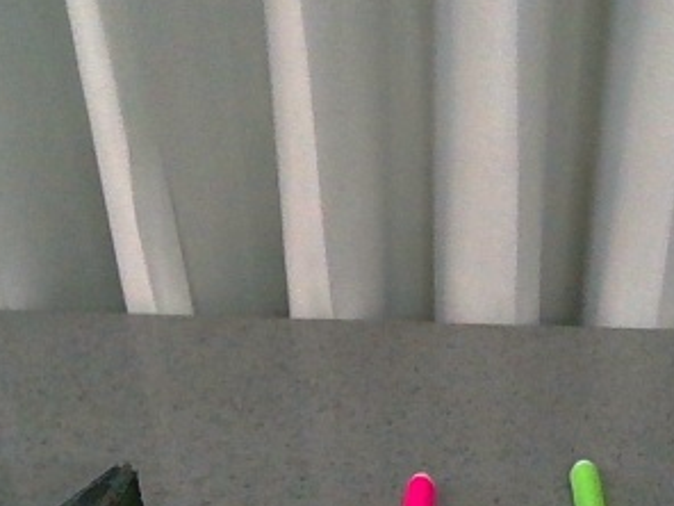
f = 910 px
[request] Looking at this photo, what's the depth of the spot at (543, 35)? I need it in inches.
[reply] 22.1 in.
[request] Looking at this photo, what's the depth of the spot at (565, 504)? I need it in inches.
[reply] 18.5 in.
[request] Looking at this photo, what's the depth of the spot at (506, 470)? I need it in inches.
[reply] 19.7 in.
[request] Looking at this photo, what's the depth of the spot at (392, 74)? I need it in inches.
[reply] 24.3 in.
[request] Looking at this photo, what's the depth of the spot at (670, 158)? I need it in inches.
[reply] 22.5 in.
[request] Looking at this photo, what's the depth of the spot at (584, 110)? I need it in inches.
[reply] 24.0 in.
